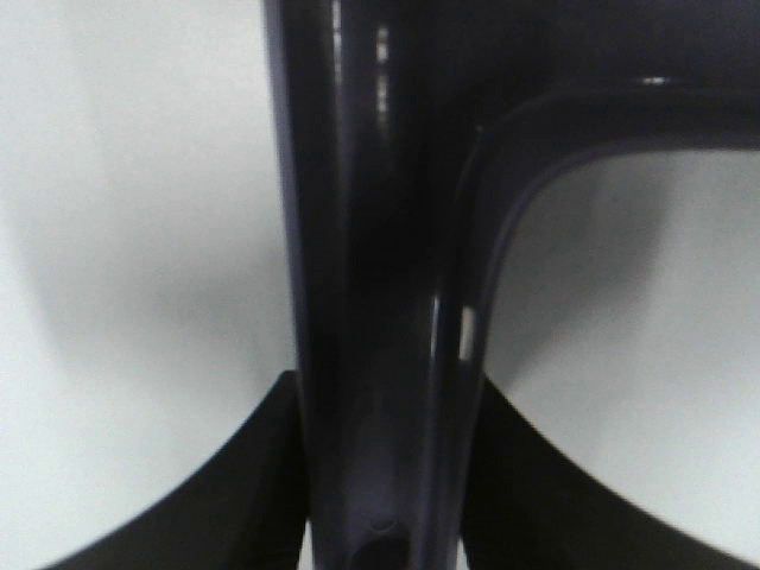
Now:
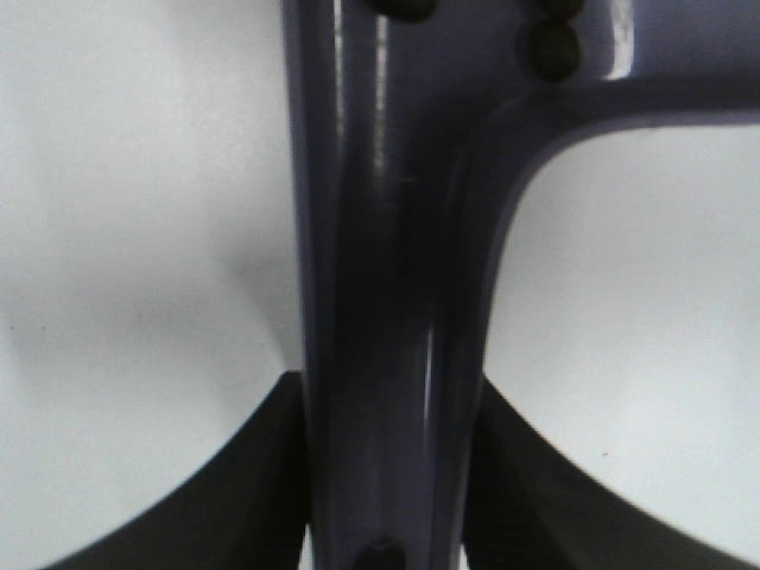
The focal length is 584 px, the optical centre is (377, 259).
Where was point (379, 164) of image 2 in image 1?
moved
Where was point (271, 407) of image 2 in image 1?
on the gripper
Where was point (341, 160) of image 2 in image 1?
moved
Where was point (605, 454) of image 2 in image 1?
out of view
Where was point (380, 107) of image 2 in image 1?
moved
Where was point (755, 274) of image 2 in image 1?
out of view
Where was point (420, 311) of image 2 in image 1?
moved
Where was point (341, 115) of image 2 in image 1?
moved
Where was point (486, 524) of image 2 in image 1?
on the gripper
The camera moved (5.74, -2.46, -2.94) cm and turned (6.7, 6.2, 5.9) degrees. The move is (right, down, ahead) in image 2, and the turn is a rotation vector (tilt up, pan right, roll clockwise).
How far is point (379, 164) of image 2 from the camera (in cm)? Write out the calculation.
Match in image 1: it moved, so can't triangulate
Depth by eye ~ 9.7 cm
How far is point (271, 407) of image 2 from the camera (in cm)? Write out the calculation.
Match in image 1: it moves with the camera, so can't triangulate
Depth by eye ~ 9.9 cm
